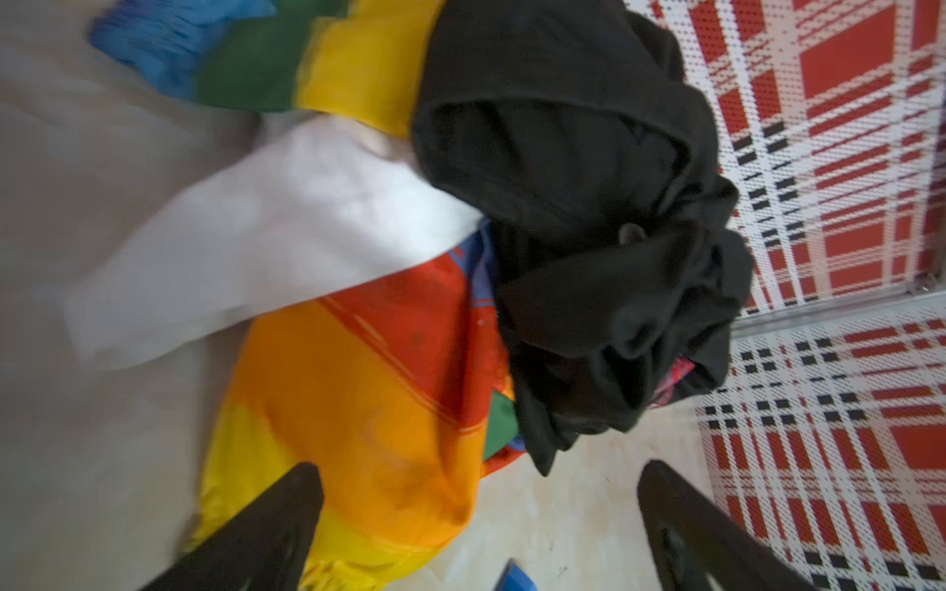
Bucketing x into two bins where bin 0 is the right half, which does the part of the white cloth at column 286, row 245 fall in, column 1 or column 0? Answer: Column 1.
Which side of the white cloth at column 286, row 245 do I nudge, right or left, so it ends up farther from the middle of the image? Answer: Right.
